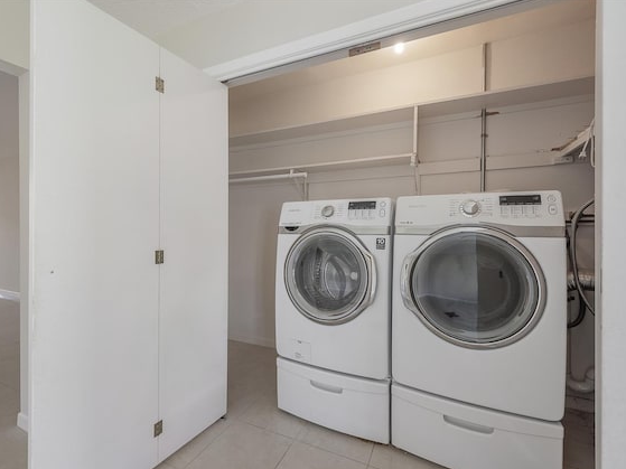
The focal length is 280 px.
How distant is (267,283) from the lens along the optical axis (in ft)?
9.28

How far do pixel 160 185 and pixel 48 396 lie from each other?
0.88 metres

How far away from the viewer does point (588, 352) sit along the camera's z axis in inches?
70.1

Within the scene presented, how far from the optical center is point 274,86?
2.64 meters

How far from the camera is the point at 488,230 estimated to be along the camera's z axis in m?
1.27

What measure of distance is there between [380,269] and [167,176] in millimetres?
1155

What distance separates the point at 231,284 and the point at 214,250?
1510 mm

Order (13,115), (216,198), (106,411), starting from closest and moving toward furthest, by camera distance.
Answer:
(106,411)
(216,198)
(13,115)

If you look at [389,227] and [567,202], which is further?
[567,202]

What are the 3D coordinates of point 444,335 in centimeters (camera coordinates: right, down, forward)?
(61, 47, 133)

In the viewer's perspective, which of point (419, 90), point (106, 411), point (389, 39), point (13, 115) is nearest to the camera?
point (106, 411)

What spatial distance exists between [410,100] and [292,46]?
1186 millimetres

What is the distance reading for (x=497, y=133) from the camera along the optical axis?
1996mm

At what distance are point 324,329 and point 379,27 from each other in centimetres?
153

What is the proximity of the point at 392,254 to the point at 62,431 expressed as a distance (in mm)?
1522

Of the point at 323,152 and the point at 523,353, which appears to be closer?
the point at 523,353

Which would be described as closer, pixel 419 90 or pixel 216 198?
pixel 216 198

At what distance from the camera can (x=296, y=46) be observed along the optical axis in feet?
4.74

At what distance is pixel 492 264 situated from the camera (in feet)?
4.35

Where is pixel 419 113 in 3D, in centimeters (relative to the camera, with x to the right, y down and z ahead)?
(78, -89, 209)

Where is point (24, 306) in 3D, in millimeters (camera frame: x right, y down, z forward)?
(-1672, 415, 1615)

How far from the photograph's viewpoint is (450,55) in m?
2.11

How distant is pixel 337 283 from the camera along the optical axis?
170 centimetres
